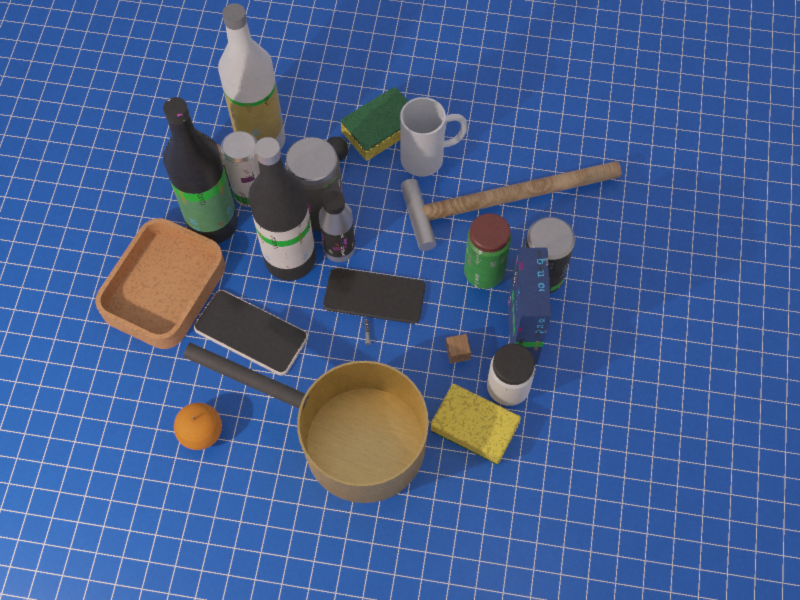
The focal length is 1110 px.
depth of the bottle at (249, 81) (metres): 1.54
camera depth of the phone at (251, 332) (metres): 1.59
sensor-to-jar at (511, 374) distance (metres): 1.47
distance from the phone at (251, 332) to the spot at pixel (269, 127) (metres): 0.31
